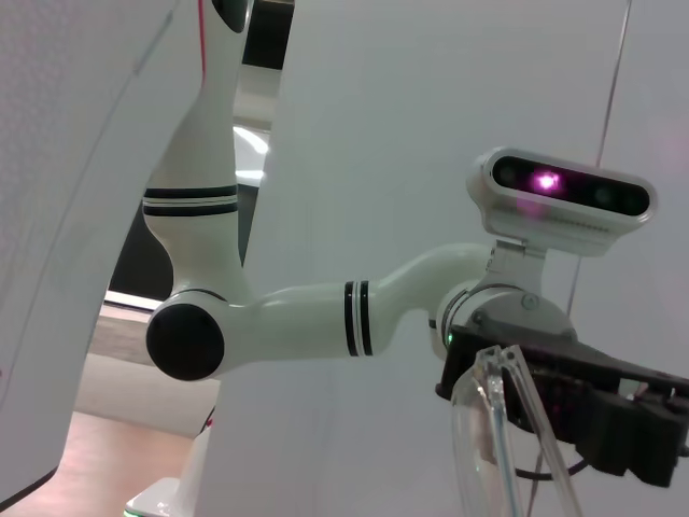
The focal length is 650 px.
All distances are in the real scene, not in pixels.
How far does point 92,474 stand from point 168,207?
9.708ft

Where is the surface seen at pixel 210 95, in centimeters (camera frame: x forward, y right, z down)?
(45.3, -9.8, -11.4)

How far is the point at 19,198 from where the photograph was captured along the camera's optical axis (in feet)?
0.776

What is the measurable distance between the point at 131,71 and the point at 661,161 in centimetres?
65.5

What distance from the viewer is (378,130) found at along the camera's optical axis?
82.4 centimetres

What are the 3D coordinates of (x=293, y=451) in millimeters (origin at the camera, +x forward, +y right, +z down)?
(813, -73, 239)

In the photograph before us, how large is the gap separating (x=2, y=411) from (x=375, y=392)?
1.869 feet

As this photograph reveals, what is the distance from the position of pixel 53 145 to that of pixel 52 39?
0.131 ft

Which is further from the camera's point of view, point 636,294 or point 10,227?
point 636,294

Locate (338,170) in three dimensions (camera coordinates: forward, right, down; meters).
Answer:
(0.830, -0.017, -0.114)

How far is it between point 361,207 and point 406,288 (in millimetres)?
322

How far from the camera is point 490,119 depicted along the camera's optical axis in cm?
80.2

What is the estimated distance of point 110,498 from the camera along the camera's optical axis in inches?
111.68

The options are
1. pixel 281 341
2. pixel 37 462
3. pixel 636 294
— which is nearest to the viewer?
pixel 37 462

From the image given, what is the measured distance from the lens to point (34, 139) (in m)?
0.236

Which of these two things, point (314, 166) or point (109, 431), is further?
point (109, 431)

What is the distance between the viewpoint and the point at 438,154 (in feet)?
2.655

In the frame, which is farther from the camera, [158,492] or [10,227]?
[158,492]

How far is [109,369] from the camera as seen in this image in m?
4.470

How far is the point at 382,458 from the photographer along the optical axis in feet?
2.604

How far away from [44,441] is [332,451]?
523mm

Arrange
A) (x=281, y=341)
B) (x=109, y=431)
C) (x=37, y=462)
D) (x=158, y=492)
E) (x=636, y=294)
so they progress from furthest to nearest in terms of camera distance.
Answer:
(x=109, y=431)
(x=158, y=492)
(x=636, y=294)
(x=281, y=341)
(x=37, y=462)

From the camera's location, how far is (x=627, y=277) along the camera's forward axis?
761mm
